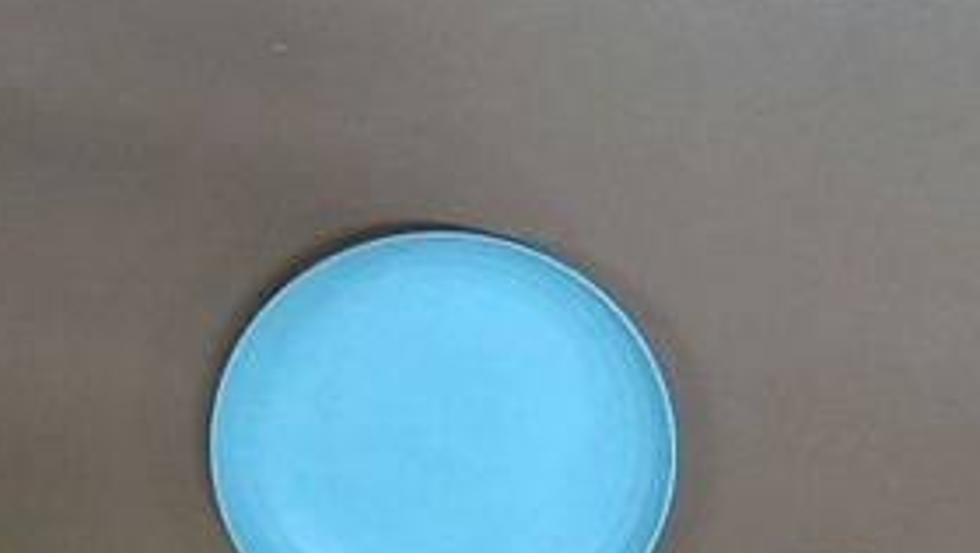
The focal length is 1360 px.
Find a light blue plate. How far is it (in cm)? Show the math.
Location: (439, 421)
Edge pixels: (211, 449), (673, 449)
Size in pixels = 673 - 211 = 462 px
Actual size: about 20.3 cm
Depth = focal length * actual size / size in pixels = 1360 * 20.3 / 462 = 59.8 cm
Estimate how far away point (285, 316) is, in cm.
59.0
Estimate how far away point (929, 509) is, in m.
0.605
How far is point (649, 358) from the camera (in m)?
0.585
